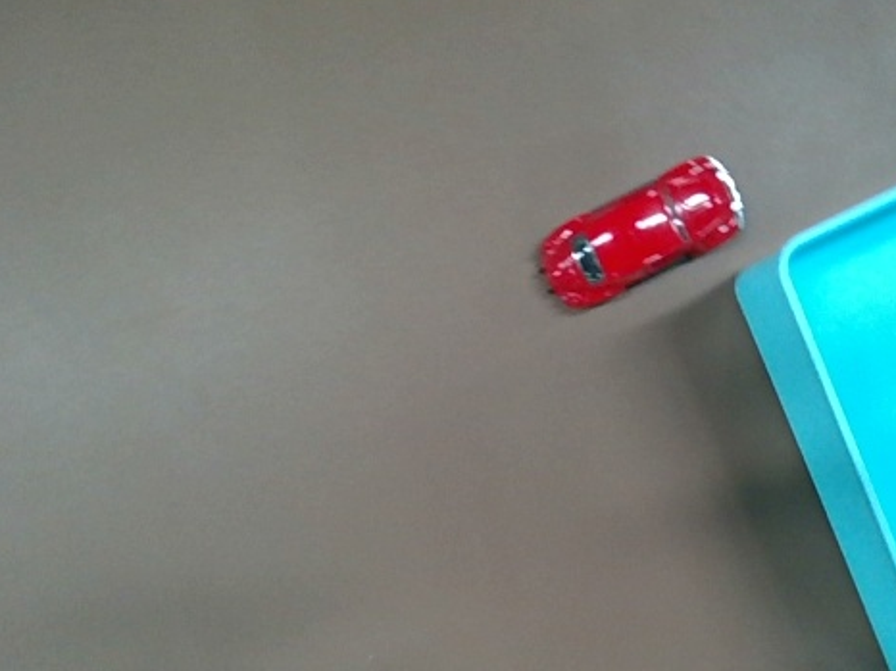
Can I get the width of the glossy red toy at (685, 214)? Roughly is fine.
4 centimeters
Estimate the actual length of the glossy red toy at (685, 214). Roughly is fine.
11 centimeters
